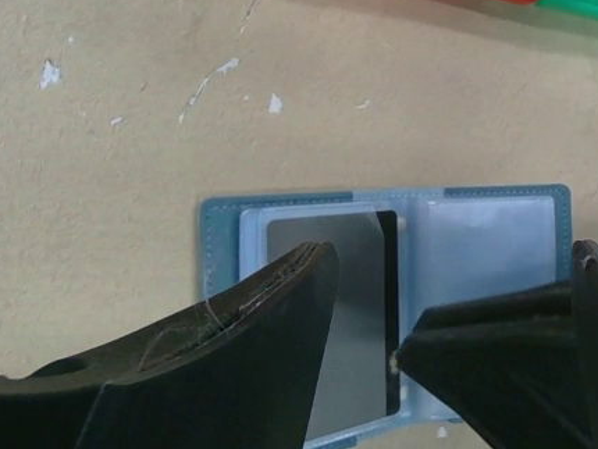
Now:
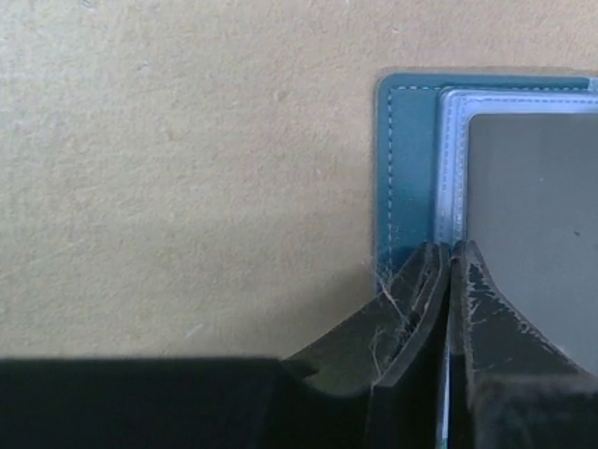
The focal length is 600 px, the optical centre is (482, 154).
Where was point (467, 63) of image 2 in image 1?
[328, 186]
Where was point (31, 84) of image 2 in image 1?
[49, 181]
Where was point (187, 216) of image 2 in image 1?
[131, 272]
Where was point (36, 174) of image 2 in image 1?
[39, 237]
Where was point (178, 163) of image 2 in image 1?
[131, 237]
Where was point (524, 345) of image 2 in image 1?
on the gripper
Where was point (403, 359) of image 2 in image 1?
on the gripper
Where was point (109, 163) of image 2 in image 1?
[87, 233]
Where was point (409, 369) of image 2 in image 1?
on the gripper
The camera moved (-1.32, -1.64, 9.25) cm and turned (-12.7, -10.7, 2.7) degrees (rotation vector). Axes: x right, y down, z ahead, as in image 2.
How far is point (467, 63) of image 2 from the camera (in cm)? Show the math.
Match in image 1: (328, 186)
Lens distortion: small
Corrected for the turn = (328, 186) rotated by (12.7, 10.7, -2.7) degrees = (441, 57)
Disparity in x = 441 - 467 = -26 px
Pixels from centre = 441 - 482 = -41 px
Depth = (focal length · move right - pixels from centre · move ahead) / disparity = (600 · (-1.32) - (-41) · 9.25) / (-26) = (-792 - (-379.25)) / (-26) = -412.75 / (-26) = 15.9 cm
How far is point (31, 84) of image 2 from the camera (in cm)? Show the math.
Match in image 1: (49, 181)
Lens distortion: too large to triangulate
Depth ≈ 11.4 cm
